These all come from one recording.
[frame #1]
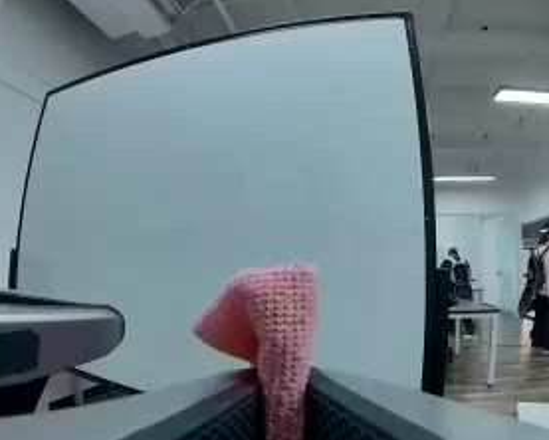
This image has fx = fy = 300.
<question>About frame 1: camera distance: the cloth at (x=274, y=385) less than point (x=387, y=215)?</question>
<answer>yes</answer>
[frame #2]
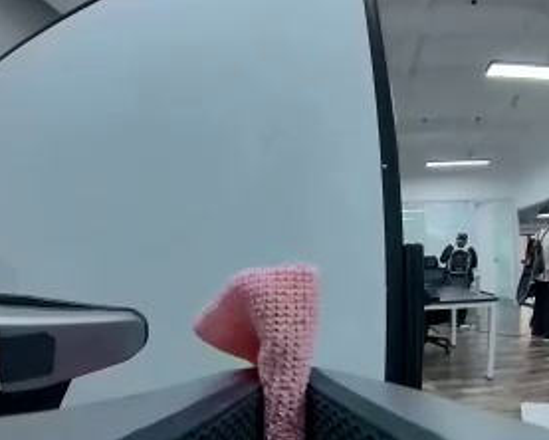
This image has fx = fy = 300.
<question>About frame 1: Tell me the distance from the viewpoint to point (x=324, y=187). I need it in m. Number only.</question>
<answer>0.562</answer>
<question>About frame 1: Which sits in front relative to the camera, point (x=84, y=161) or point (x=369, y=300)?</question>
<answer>point (x=369, y=300)</answer>
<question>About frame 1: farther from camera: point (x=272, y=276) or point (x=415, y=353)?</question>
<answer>point (x=415, y=353)</answer>
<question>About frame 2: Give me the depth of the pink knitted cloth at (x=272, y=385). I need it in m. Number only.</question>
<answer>0.083</answer>
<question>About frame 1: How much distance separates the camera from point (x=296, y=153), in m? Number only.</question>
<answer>0.585</answer>
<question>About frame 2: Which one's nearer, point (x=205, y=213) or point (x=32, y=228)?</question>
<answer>point (x=205, y=213)</answer>
